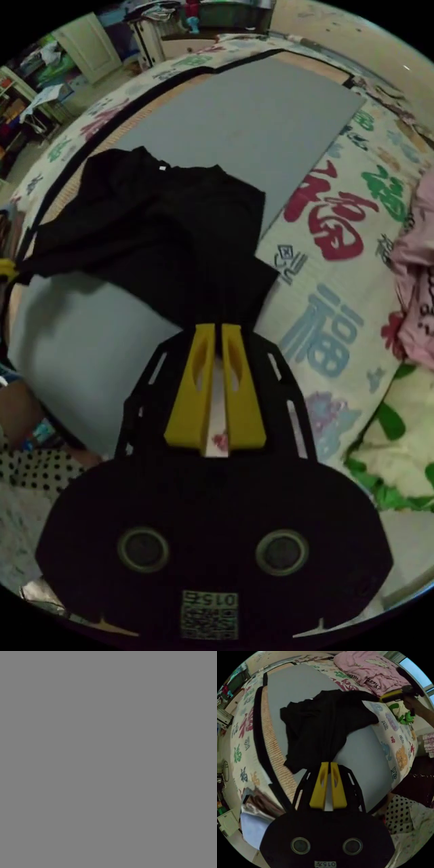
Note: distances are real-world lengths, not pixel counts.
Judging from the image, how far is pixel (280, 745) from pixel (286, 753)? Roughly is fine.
About 0.05 m
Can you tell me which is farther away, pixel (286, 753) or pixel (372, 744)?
Pixel (372, 744)
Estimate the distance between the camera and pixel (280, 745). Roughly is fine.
About 0.29 m
